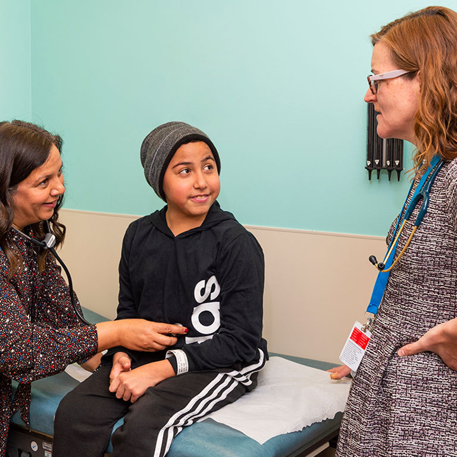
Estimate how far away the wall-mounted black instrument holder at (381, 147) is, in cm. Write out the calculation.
Edges: (372, 104), (370, 180)
Physical size: about 26.7 cm
Size in the image = sqrt((372 - 370)^2 + (180 - 104)^2) = 76 px
Focal length: about 560 px
Depth = focal length * physical size / size in the image = 560 * 26.7 / 76 = 196.7 cm
